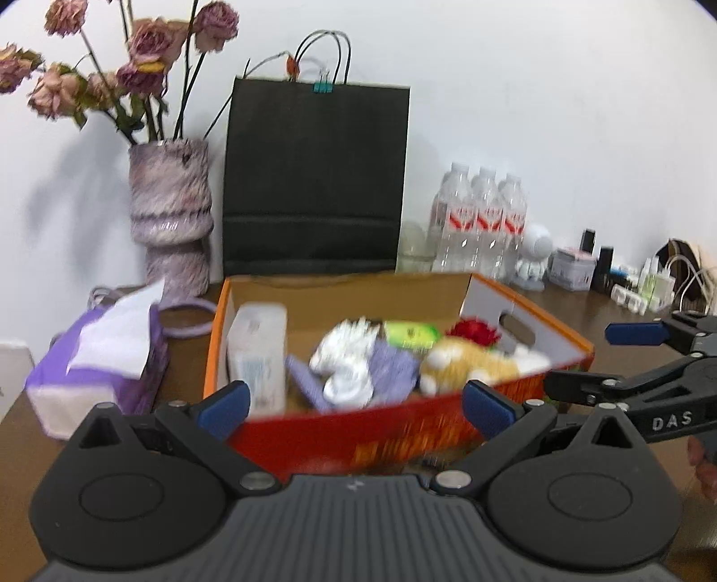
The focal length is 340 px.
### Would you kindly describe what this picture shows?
A black gripper with blue-tipped fingers faces an open box of assorted items on a brown table, with flowers, a black bag and water bottles behind it.

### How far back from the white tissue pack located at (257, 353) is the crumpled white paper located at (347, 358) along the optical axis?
6.0 cm

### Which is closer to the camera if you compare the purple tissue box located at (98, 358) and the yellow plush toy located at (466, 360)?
The purple tissue box

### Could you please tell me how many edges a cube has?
A cube has twelve edges.

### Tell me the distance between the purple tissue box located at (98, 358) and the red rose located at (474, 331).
33.8 cm

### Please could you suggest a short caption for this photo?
Robot gripper facing a cluttered table

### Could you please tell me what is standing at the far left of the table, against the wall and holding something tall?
a marbled vase

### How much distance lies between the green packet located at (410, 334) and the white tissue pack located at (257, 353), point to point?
19.9 cm

